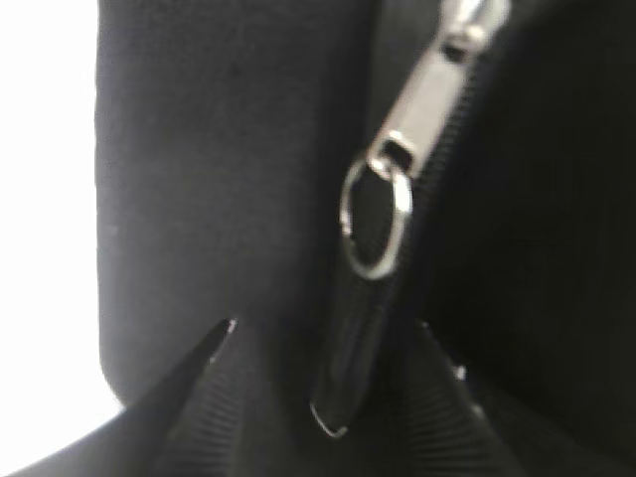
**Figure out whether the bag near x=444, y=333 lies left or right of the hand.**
right

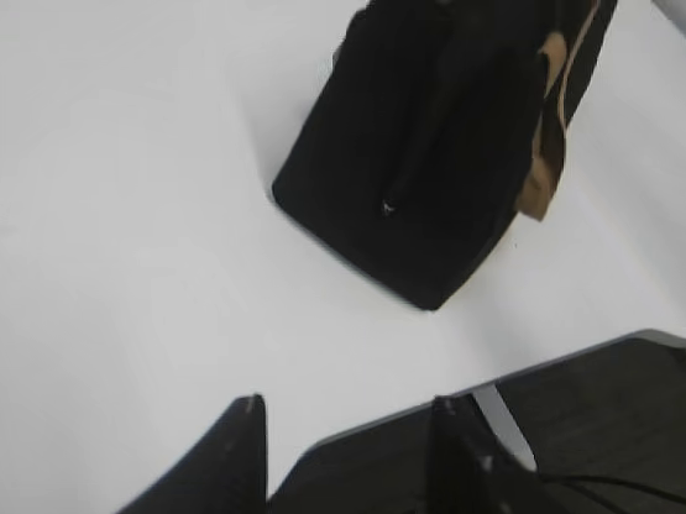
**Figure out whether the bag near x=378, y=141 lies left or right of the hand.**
right

